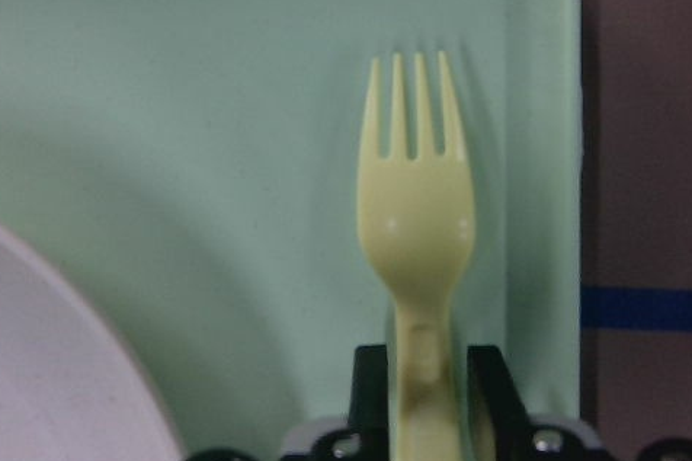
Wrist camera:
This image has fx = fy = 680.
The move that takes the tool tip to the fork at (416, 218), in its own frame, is 0.3 cm left, 4.2 cm up and 0.5 cm back.
